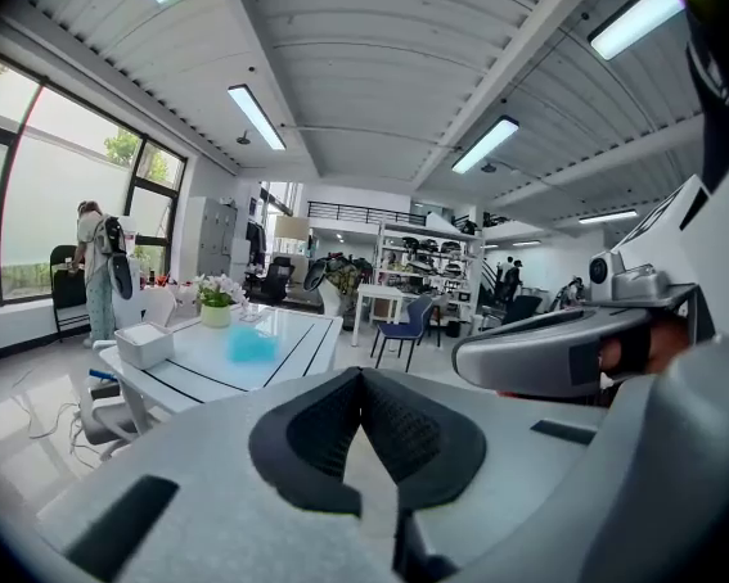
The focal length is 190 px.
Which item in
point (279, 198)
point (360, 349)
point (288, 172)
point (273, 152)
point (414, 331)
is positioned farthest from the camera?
point (279, 198)

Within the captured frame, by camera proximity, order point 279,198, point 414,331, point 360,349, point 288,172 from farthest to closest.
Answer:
point 279,198 > point 288,172 > point 360,349 > point 414,331

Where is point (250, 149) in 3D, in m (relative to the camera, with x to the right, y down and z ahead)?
(-2.099, -2.562, 2.676)

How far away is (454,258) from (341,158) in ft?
8.97

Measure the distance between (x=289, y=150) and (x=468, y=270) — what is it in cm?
407.8

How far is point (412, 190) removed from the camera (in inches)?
142.74

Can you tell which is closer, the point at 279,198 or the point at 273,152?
the point at 273,152

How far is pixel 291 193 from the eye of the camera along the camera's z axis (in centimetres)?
437.1

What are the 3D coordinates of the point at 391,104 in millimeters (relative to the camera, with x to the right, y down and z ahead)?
(320, -2070, 1592)

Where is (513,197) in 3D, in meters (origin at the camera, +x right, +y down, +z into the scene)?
(2.963, -1.789, 3.022)

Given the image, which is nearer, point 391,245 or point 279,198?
point 391,245

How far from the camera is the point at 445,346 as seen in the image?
290.7 cm

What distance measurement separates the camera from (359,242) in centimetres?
473.8

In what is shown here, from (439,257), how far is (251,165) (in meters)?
4.34

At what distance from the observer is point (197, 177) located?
2.38m

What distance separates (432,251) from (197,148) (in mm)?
4513

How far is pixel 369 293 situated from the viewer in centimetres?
243.1

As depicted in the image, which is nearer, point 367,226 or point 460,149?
point 460,149

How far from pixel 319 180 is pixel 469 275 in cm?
359.5

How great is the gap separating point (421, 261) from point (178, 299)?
13.569 feet

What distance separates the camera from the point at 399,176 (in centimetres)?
346.3

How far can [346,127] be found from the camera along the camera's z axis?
2095 mm

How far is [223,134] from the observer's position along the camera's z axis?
6.846 feet
